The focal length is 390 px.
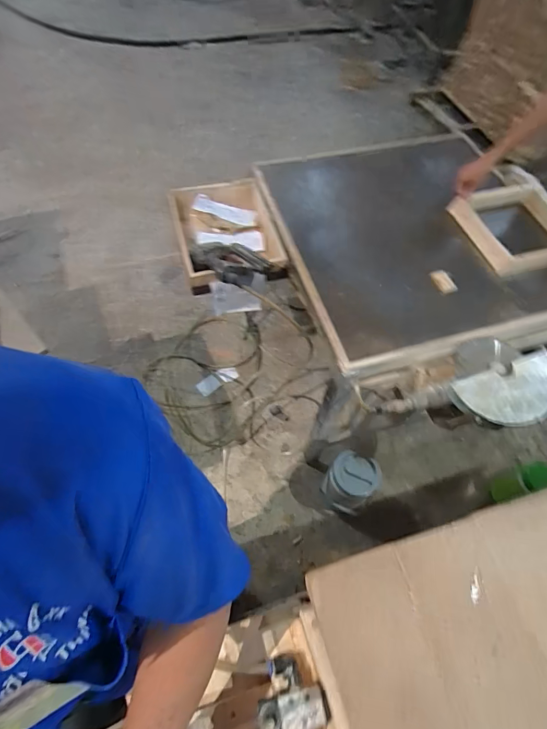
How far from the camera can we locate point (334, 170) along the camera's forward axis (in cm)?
141.0

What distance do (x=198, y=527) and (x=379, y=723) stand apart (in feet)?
1.068

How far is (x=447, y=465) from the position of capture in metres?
1.509

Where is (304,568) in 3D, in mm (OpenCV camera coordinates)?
(103, 696, 1297)

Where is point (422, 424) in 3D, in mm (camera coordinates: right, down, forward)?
(623, 253, 1637)

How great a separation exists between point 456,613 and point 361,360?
1.928 feet

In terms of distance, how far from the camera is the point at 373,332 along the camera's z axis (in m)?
1.027

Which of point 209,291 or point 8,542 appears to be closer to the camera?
point 8,542

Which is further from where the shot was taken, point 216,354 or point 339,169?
point 216,354

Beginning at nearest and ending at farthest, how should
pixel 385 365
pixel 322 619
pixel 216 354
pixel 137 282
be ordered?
pixel 322 619
pixel 385 365
pixel 216 354
pixel 137 282

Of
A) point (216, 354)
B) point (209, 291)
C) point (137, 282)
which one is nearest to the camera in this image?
point (209, 291)

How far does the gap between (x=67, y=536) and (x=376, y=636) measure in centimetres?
39.8

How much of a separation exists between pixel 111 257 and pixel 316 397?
1.513m

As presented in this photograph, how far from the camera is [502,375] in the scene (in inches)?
36.78

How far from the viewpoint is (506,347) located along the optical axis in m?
1.020

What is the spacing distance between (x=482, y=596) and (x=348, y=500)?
86.7 centimetres

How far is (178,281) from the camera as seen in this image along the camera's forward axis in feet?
6.595

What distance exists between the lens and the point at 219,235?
1312 mm

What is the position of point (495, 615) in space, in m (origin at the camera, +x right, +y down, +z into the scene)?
(0.262, 0.297, 0.452)

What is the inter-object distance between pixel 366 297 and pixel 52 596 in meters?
1.017

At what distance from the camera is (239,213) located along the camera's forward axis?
4.515ft

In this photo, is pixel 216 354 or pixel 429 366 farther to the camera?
pixel 216 354

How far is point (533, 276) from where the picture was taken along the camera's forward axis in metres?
1.193
